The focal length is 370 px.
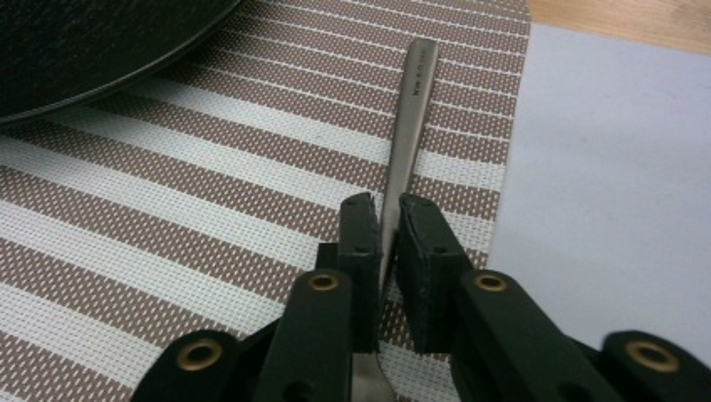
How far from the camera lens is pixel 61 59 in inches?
5.56

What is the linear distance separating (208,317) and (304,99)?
3.43 inches

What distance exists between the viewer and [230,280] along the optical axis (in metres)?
0.108

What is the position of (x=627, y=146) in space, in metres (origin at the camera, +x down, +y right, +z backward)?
(-0.020, 0.101, -0.132)

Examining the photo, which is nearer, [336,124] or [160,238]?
[160,238]

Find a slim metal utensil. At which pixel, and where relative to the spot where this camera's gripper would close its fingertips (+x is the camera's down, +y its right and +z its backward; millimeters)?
(408, 126), offset (-35, 10, -17)

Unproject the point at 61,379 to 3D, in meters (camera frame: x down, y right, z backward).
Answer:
(0.047, -0.077, -0.095)

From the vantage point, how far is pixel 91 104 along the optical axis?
143mm

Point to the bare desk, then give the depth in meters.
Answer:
(622, 24), 0.177 meters

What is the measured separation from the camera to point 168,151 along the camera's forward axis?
13.2 cm

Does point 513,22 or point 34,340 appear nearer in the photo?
point 34,340

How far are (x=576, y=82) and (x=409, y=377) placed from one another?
0.133 m

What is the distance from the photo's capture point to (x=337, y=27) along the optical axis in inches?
6.58

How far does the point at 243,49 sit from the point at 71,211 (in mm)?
93

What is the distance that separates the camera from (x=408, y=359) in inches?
3.81

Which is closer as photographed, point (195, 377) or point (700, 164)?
point (195, 377)

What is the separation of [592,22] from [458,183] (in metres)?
0.127

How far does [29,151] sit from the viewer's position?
5.21 inches

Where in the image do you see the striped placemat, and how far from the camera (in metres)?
(166, 218), 0.118 metres

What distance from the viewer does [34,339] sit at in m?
0.100
